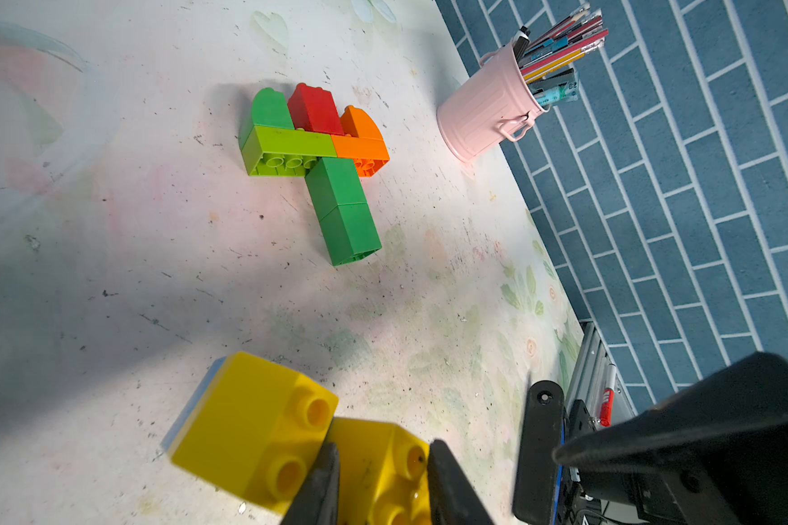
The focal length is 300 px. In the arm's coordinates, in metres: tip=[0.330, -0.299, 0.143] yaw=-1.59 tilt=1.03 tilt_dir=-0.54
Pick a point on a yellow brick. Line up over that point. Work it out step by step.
Yellow brick: at (377, 434)
Where the gripper would land: (383, 446)
Gap right in the image ≈ -0.009 m
Gap up in the image ≈ 0.005 m
Image right, in the arm's axes = (cos(yaw), sin(yaw)) = (cos(-1.59), sin(-1.59)) = (-0.019, -1.000)
Image up, in the arm's axes = (-sin(yaw), cos(yaw)) = (1.000, -0.019)
Move = gap right × image right + gap up × image up = -0.009 × (-0.019, -1.000) + 0.005 × (1.000, -0.019) = (0.005, 0.009) m
Target = tip + move = (0.330, -0.299) + (0.005, 0.009) = (0.335, -0.290) m
Length of the move = √(0.005² + 0.009²) = 0.010 m
Lined up already (within 0.02 m)? 0.010 < 0.02, so yes
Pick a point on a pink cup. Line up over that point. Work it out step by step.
Pink cup: at (480, 115)
Where the gripper would land: (383, 446)
Gap right in the image ≈ 0.222 m
Gap up in the image ≈ 0.340 m
Image right, in the arm's axes = (cos(yaw), sin(yaw)) = (cos(-1.59), sin(-1.59)) = (-0.019, -1.000)
Image up, in the arm's axes = (-sin(yaw), cos(yaw)) = (1.000, -0.019)
Move = gap right × image right + gap up × image up = 0.222 × (-0.019, -1.000) + 0.340 × (1.000, -0.019) = (0.336, -0.228) m
Target = tip + move = (0.330, -0.299) + (0.336, -0.228) = (0.666, -0.527) m
Length of the move = √(0.336² + (-0.228)²) = 0.406 m
Lined up already (within 0.02 m)? 0.406 ≥ 0.02, so no
